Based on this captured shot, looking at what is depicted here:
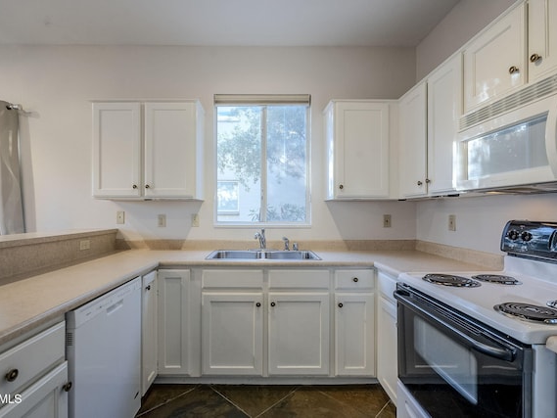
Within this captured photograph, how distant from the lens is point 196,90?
2526 mm

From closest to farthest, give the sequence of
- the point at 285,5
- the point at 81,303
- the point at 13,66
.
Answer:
the point at 81,303, the point at 285,5, the point at 13,66

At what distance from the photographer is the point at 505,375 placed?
905 millimetres

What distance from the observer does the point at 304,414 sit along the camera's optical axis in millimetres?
1716

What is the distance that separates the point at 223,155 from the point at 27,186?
6.12 ft

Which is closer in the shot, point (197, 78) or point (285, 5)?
point (285, 5)

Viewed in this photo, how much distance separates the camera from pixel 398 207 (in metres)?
2.61

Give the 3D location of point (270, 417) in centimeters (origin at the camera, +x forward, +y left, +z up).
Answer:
(167, 5, -128)

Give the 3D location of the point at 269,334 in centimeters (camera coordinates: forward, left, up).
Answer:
(190, 7, -87)

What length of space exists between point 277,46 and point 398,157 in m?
1.49

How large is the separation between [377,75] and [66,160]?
3040 millimetres

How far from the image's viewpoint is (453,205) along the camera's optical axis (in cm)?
213

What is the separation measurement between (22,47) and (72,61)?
0.49 meters

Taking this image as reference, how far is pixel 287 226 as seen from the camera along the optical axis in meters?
2.54

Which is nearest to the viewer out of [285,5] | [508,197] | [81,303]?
[81,303]

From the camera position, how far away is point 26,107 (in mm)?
2446

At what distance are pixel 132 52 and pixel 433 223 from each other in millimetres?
3108

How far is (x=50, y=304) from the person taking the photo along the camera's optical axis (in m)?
0.96

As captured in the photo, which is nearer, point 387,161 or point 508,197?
point 508,197

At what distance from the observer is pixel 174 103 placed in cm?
217

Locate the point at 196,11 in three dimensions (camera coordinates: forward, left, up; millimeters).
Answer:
(2072, 637, 1521)

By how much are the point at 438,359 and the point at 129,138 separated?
7.98 feet

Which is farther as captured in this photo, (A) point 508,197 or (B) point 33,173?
(B) point 33,173
